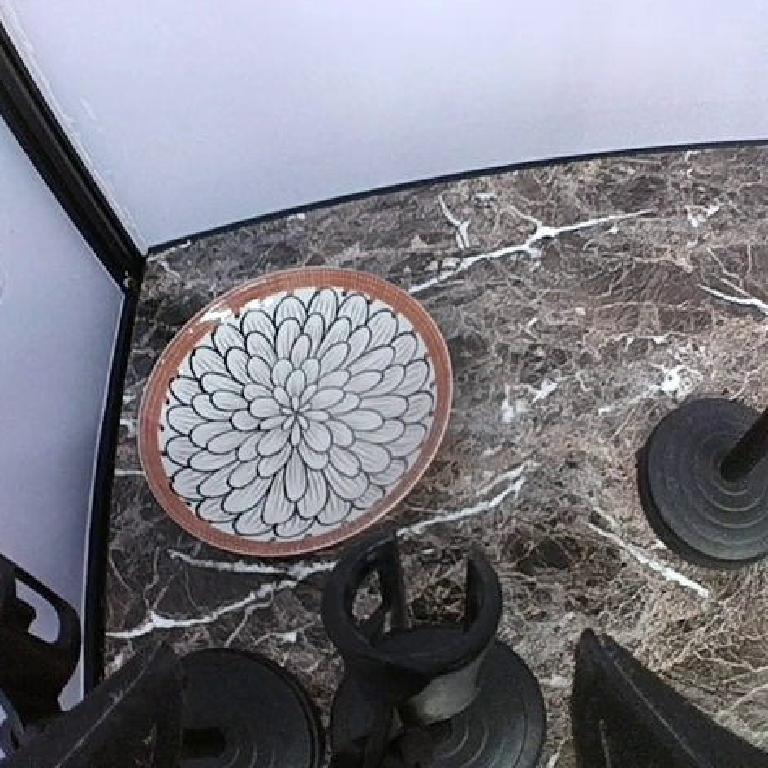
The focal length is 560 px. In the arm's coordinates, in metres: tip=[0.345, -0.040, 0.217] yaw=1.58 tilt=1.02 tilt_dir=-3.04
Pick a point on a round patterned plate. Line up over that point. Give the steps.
Round patterned plate: pixel (297, 403)
Going straight down, the gripper lands at: (392, 681)
Error right in the picture ~ -0.080 m
Error up in the picture ~ 0.187 m
Picture right, in the arm's axes = (cos(yaw), sin(yaw)) = (cos(1.58), sin(1.58)) = (-0.009, 1.000)
Picture up, in the arm's axes = (-sin(yaw), cos(yaw)) = (-1.000, -0.009)
Move = error right * picture right + error up * picture up = -0.080 * (-0.009, 1.000) + 0.187 * (-1.000, -0.009) = (-0.186, -0.082) m
Goal = tip + move = (0.345, -0.040) + (-0.186, -0.082) = (0.159, -0.122) m
Distance to move = sqrt((-0.186)**2 + (-0.082)**2) = 0.203 m
Lined up before moving (within 0.02 m)? 0.203 >= 0.02, so no
